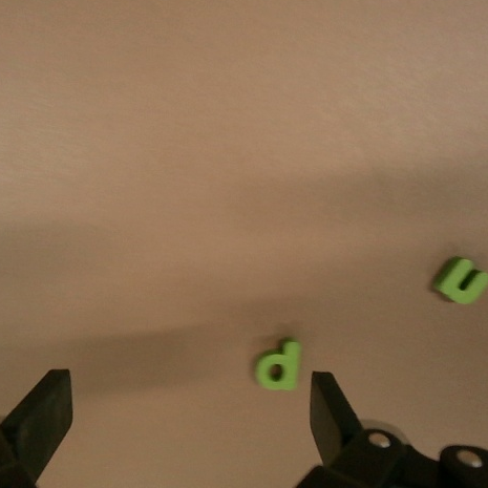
Measured left/right from the fingertips, the green letter at [277, 367] sits 5 centimeters to the right.
Measured along the approach axis, the fingertips are short of the green letter at [277, 367] by 9 centimeters.
